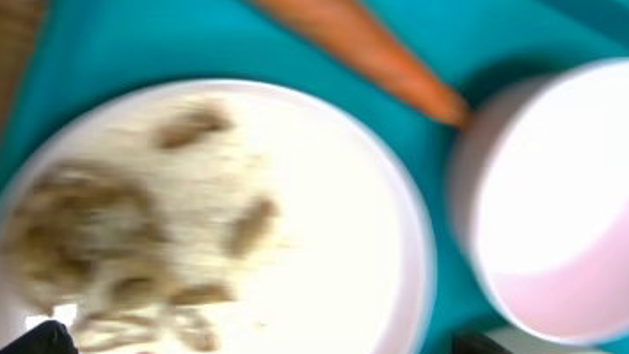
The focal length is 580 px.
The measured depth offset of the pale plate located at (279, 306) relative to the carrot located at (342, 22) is 5 centimetres.
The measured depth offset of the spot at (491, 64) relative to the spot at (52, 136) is 5 centimetres.
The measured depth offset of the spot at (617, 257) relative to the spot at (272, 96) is 6 centimetres.
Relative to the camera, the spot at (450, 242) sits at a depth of 29 centimetres.
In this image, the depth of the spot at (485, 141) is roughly 24 centimetres.
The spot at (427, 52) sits 25 centimetres from the camera.
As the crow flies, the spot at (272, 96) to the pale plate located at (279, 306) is 9 centimetres.
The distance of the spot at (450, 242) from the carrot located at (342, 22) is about 13 centimetres.
